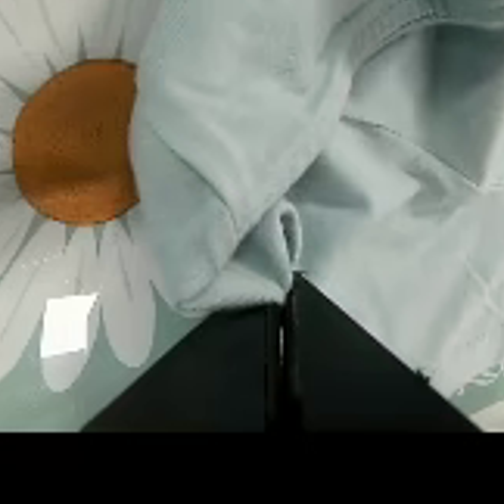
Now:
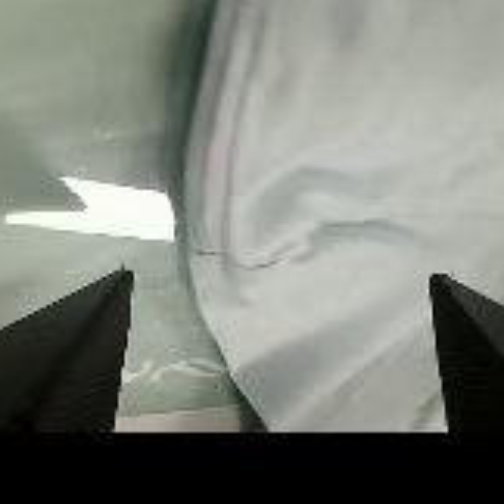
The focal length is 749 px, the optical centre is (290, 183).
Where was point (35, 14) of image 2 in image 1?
out of view
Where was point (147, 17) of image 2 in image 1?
out of view
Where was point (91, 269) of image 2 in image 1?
out of view
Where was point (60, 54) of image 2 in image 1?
out of view
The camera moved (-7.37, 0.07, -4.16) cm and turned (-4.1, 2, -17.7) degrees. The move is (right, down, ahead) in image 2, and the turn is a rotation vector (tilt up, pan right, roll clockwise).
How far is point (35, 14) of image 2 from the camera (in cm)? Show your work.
Same point in image 1: out of view, so can't triangulate
Depth ≈ 14.3 cm
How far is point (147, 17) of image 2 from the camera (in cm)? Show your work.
Same point in image 1: out of view, so can't triangulate
Depth ≈ 15.6 cm
